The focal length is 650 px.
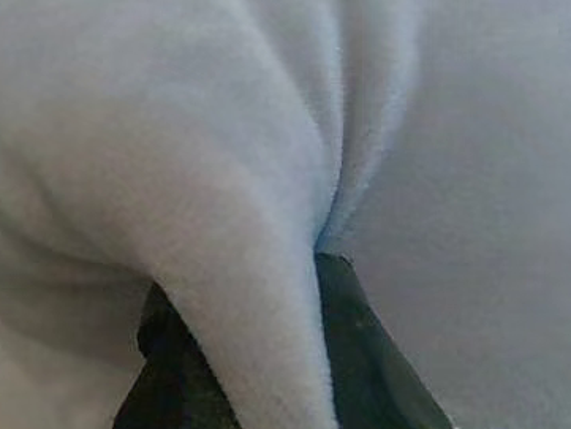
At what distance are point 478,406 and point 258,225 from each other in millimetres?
46

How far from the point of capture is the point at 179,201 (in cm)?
6.8

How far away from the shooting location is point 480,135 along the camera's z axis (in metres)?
0.112

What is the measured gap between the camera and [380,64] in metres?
0.109

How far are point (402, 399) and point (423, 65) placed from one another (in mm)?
69

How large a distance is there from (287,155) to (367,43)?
41 mm

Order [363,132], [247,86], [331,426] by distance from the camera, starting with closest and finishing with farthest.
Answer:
[331,426] < [247,86] < [363,132]

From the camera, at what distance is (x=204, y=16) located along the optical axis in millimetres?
95

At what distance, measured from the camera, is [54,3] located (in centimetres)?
11.2

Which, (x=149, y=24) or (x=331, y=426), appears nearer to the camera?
(x=331, y=426)

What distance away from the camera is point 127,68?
0.279 feet

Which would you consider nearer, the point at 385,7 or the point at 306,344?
the point at 306,344

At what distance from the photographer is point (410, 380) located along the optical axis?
65 mm

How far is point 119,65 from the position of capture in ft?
0.283

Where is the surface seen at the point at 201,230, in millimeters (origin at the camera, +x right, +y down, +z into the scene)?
(-9, 2, 66)

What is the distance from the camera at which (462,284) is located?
104mm

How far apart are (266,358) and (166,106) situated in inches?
1.31

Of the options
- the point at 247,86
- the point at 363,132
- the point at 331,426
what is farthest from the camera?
the point at 363,132

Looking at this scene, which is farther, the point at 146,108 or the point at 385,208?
the point at 385,208

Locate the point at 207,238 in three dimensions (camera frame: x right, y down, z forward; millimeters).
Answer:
(-8, 2, 65)

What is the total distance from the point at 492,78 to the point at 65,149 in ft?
0.241

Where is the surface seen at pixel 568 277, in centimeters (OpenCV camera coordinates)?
(4.2, 1.0, 10.2)

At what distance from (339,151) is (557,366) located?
0.043m
